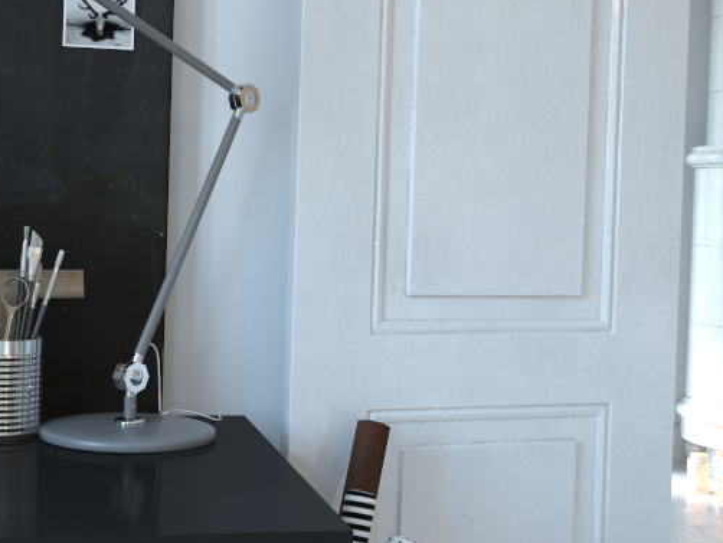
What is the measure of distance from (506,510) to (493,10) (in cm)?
76

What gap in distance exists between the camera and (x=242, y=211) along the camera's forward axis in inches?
78.0

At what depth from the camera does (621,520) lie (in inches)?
81.7

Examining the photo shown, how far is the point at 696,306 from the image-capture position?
17.3ft

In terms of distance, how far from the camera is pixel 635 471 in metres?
2.08

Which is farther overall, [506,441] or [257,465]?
[506,441]

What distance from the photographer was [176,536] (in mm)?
1199

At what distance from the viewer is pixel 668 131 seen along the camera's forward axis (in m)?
2.07

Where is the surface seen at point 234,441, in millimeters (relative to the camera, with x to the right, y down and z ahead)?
(-166, 221, 1666)

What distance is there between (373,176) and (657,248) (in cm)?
51

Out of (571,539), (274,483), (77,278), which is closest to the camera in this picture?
(274,483)

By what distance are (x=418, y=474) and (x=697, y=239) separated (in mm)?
3604

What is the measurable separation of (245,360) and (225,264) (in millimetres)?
155

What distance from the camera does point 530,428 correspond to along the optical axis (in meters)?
2.01

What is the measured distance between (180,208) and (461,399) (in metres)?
0.52

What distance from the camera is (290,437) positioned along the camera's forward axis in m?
1.84

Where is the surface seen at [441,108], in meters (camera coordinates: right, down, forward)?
(0.12, -0.24, 1.90)

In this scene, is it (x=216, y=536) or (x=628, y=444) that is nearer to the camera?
(x=216, y=536)

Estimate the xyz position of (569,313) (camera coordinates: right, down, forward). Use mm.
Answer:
(325, 65, 2022)

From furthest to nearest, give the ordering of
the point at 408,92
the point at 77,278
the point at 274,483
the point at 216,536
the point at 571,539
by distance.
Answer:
1. the point at 571,539
2. the point at 408,92
3. the point at 77,278
4. the point at 274,483
5. the point at 216,536

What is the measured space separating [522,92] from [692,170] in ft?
12.3

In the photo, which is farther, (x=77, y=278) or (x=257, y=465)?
(x=77, y=278)

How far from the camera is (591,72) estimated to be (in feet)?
6.60
